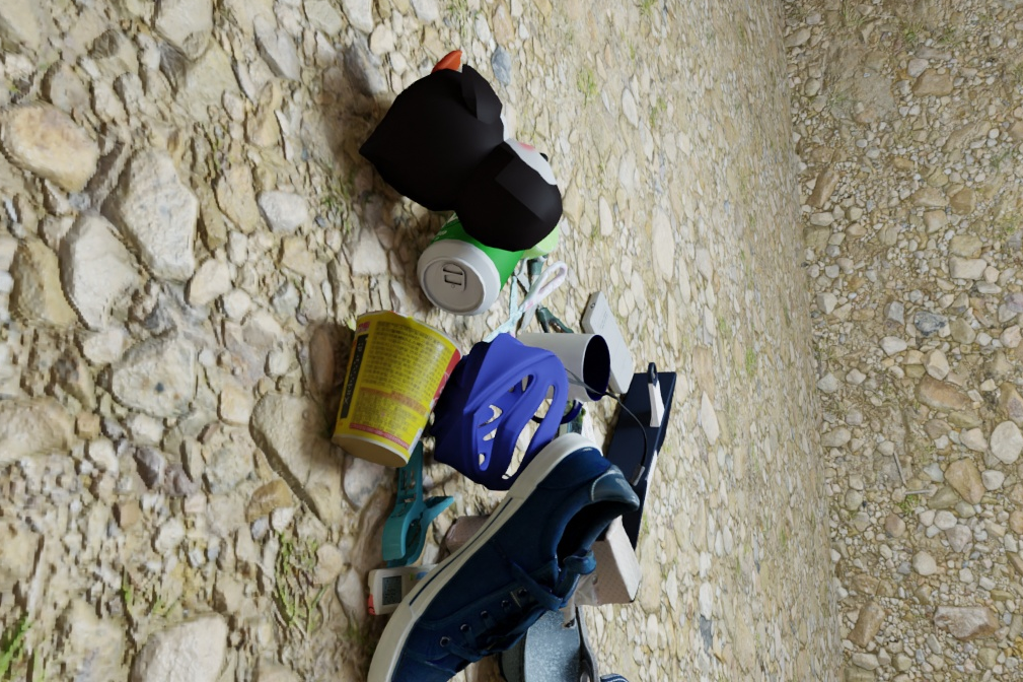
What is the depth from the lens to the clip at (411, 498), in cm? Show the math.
Opposite edges: (419, 442), (388, 567)
Actual span across the line of sight ≈ 11.9 cm
Span in pixels = sqrt((419 - 388)^2 + (567 - 442)^2) = 129 px
Focal length ≈ 930 px
Depth = focal length * actual span / span in pixels = 930 * 11.9 / 129 = 85.8 cm
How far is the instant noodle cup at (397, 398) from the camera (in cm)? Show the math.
Opposite edges: (414, 320), (370, 461)
Actual span across the line of sight ≈ 12.9 cm
Span in pixels = sqrt((414 - 370)^2 + (461 - 320)^2) = 148 px
Depth = focal length * actual span / span in pixels = 930 * 12.9 / 148 = 81.1 cm
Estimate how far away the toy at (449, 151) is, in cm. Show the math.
Opposite edges: (401, 92), (536, 244)
Actual span across the line of sight ≈ 19.3 cm
Span in pixels = sqrt((536 - 401)^2 + (244 - 92)^2) = 203 px
Depth = focal length * actual span / span in pixels = 930 * 19.3 / 203 = 88.4 cm
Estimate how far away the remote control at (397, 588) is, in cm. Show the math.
Opposite edges: (369, 572), (433, 568)
Actual span across the line of sight ≈ 6.0 cm
Span in pixels = sqrt((433 - 369)^2 + (572 - 568)^2) = 64 px
Depth = focal length * actual span / span in pixels = 930 * 6.0 / 64 = 87.2 cm
